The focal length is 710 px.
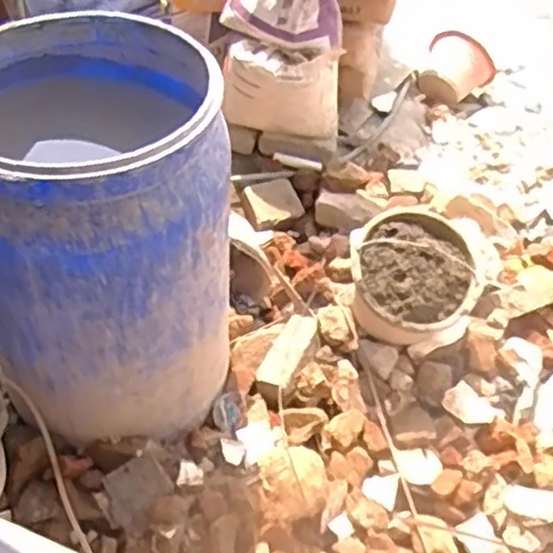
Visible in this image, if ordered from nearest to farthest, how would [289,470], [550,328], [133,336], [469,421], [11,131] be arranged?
1. [133,336]
2. [11,131]
3. [289,470]
4. [469,421]
5. [550,328]

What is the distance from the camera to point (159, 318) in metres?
1.130

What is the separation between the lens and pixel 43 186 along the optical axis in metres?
0.899

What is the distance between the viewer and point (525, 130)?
2.417m

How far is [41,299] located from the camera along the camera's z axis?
1.042m

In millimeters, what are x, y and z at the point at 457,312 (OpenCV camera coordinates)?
(354, 68, 1466)

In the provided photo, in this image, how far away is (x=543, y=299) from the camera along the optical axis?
1825 mm

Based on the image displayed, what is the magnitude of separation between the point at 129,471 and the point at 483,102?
1.815m

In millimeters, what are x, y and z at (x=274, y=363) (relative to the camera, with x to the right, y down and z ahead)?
(-7, 184, 1531)

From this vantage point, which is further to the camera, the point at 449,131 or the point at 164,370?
the point at 449,131

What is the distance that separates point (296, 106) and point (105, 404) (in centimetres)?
102.4

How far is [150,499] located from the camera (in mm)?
1288

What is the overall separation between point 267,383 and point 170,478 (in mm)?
330

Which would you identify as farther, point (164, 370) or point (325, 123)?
point (325, 123)

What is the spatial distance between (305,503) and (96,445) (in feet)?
1.349

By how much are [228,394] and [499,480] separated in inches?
22.27

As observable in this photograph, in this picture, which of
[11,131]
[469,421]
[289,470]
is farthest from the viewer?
[469,421]

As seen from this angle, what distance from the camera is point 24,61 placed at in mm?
1188

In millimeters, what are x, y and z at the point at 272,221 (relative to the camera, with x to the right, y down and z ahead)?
(-12, -152, 1941)

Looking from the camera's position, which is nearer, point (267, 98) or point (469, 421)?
point (469, 421)

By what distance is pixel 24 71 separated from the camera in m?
1.205

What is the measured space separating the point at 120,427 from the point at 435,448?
0.645m

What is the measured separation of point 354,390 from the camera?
154.1 cm
